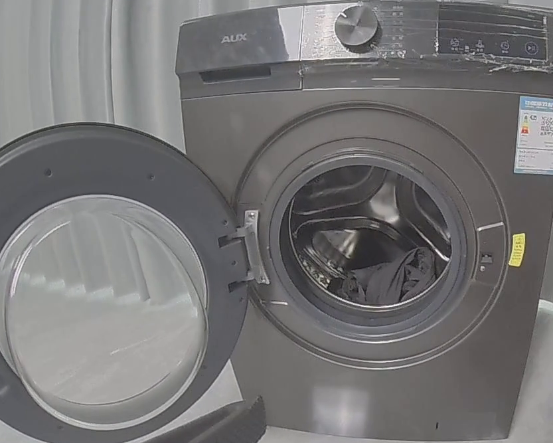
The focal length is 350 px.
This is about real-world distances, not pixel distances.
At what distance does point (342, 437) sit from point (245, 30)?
819mm

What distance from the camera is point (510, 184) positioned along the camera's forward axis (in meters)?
0.409

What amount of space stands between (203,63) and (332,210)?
1.523 ft

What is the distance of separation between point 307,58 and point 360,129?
0.126 meters

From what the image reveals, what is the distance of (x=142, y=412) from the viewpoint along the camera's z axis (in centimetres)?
49.2

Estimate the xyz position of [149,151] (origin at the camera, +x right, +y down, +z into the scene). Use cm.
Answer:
(-17.2, -9.0, 48.0)

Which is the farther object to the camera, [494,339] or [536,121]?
[494,339]

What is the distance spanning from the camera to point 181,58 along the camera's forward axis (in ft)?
1.802

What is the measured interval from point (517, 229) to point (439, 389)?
35.2 centimetres

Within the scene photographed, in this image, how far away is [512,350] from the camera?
1.581 feet

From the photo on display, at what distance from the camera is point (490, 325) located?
1.589 feet

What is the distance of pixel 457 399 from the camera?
1.830 ft

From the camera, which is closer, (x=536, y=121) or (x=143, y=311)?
(x=536, y=121)

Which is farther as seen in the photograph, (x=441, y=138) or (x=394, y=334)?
(x=394, y=334)

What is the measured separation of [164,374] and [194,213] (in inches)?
9.81

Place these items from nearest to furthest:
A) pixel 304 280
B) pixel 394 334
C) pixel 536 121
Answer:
1. pixel 536 121
2. pixel 394 334
3. pixel 304 280

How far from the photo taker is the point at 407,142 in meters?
0.463

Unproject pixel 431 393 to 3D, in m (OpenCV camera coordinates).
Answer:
(0.273, 0.338, 0.573)

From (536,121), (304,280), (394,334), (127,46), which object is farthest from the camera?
(127,46)

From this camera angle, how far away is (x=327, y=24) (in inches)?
17.70

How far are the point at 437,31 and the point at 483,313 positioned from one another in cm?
44.8

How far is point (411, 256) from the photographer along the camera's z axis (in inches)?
28.00

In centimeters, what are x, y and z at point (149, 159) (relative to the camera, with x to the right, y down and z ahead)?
(-17.2, -8.1, 48.1)
